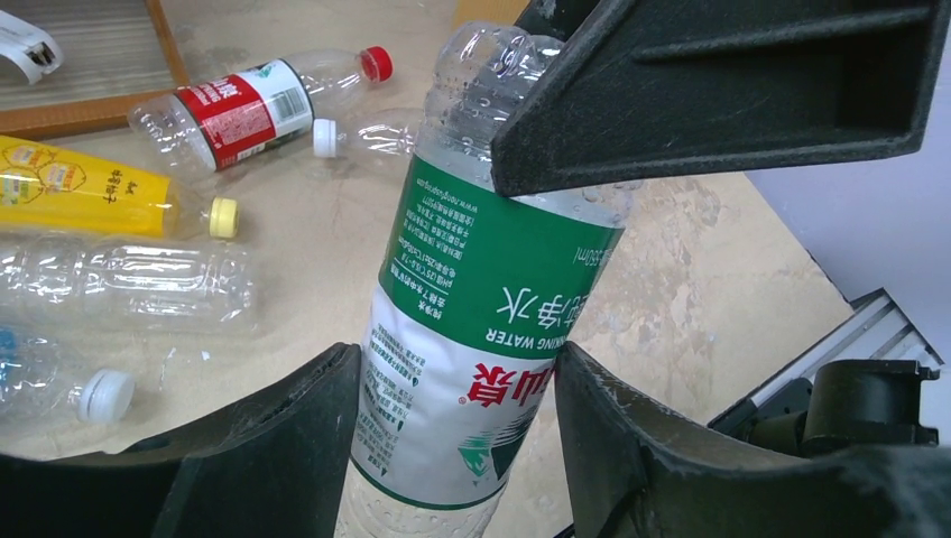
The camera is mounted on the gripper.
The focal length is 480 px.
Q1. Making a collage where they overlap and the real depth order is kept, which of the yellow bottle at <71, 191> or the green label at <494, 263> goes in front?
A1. the green label

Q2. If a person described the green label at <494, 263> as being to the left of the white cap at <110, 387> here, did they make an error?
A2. yes

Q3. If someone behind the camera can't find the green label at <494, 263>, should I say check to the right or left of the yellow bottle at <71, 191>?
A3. right

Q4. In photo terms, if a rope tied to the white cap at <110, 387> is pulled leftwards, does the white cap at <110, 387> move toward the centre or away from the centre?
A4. away from the centre

